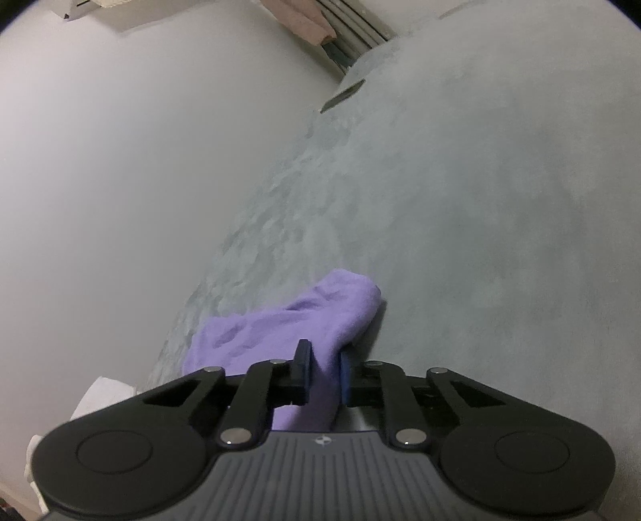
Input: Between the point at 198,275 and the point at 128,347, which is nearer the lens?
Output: the point at 128,347
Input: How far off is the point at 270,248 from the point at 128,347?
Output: 961 mm
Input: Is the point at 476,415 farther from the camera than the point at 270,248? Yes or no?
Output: no
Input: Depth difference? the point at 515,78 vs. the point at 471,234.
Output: 41 mm
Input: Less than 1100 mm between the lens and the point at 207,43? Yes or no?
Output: no
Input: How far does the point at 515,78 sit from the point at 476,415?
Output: 283 mm
